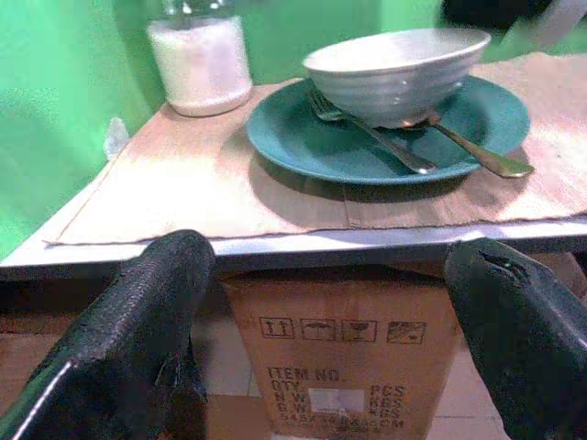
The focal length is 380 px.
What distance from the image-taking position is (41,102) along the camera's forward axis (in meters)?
0.297

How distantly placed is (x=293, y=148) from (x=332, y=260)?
123mm

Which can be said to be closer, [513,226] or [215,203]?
[513,226]

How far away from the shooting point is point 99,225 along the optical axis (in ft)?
0.951

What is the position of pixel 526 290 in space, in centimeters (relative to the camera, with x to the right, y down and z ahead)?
(4.2, 1.3, 6.9)

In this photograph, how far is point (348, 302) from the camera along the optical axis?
46.8 centimetres

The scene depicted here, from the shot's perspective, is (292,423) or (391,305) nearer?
(391,305)

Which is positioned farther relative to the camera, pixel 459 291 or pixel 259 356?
pixel 259 356

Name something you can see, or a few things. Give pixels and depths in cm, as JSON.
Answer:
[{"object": "spoon", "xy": [472, 150], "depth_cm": 26.2}, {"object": "fork", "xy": [366, 129], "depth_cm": 31.4}]

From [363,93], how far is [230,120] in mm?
186

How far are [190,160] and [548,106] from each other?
1.165 ft

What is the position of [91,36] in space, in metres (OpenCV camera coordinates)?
(-0.194, -0.174, 0.350)

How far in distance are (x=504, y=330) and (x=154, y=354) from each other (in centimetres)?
6.6

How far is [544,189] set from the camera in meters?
0.268

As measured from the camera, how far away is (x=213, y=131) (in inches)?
15.76

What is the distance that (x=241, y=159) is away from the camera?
0.346 metres

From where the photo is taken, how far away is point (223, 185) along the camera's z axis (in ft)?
1.035

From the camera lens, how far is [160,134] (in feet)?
1.338
